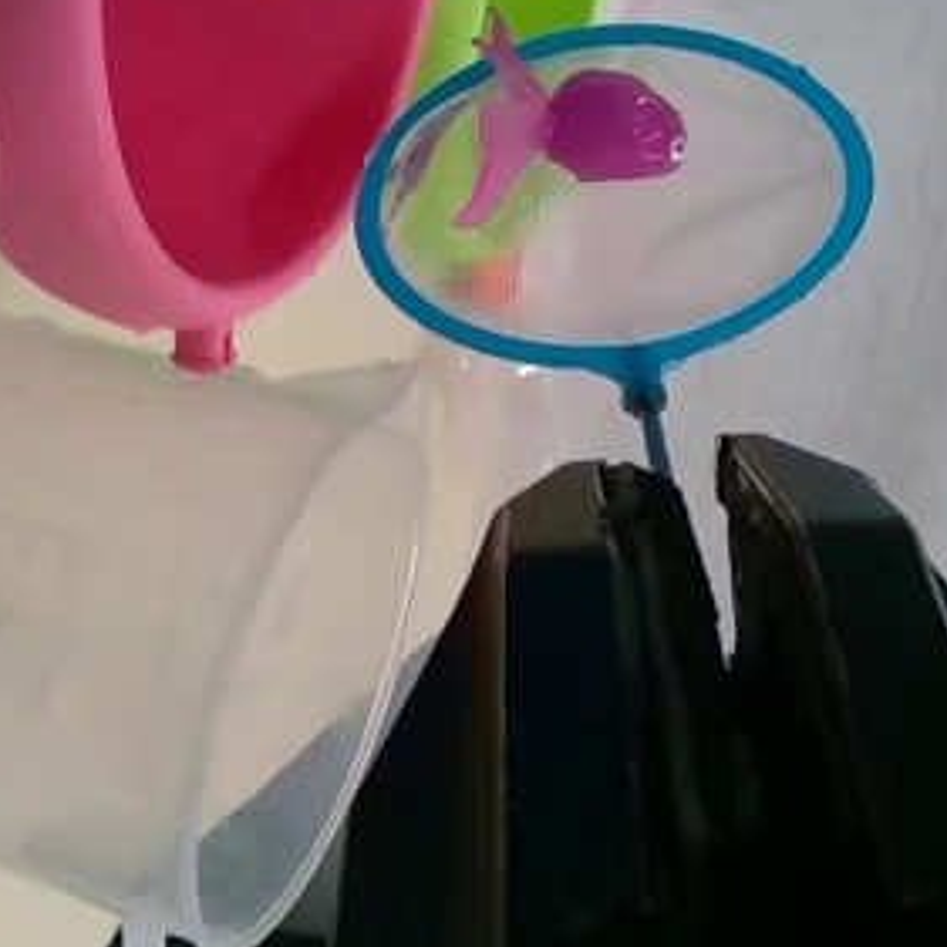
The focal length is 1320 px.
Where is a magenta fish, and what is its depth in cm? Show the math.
Location: (588, 126)
Edge pixels: (481, 120), (685, 143)
Apparent span = √((685 - 481)² + (143 - 120)²) = 205 px
Physical span ≈ 3.0 cm
Depth = focal length × physical span / apparent span = 1320 × 3.0 / 205 = 19.3 cm
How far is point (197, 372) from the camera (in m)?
0.211
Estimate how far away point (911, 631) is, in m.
0.068
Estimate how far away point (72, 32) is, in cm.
13.8
